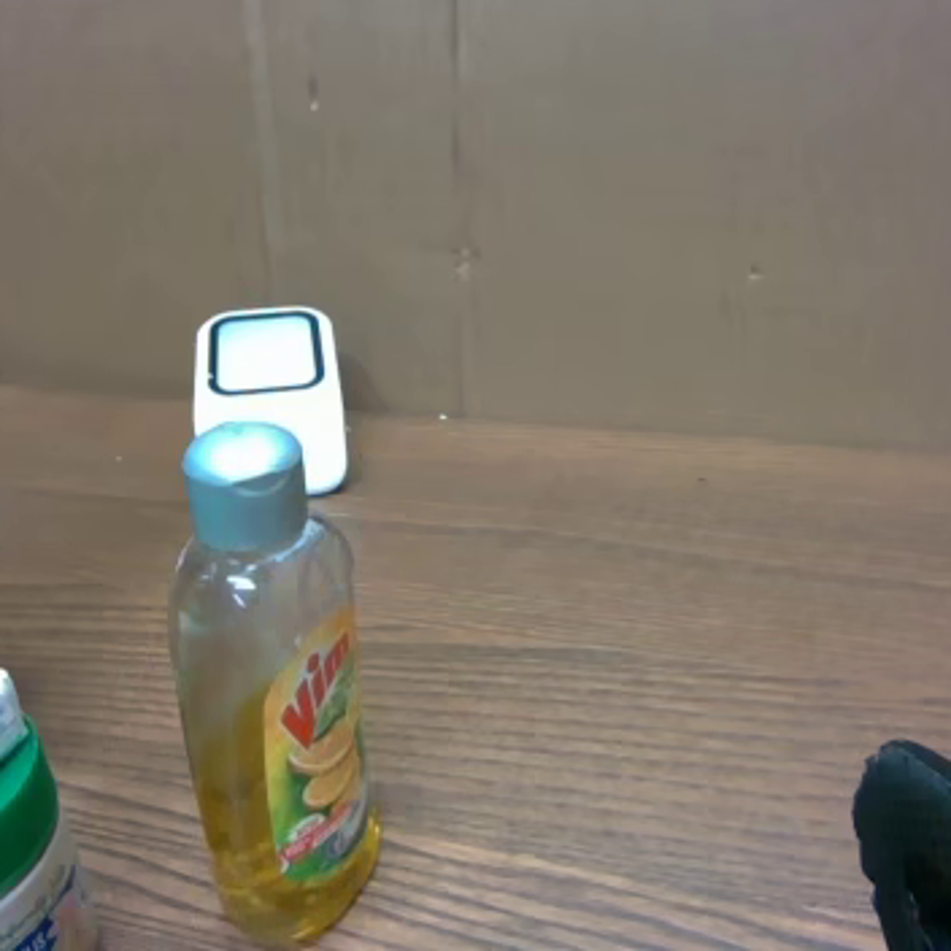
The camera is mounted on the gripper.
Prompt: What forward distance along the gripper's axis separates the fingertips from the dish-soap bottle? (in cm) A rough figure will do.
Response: Around 12 centimetres

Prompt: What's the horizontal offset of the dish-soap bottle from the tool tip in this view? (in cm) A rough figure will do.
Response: Left: 5 centimetres

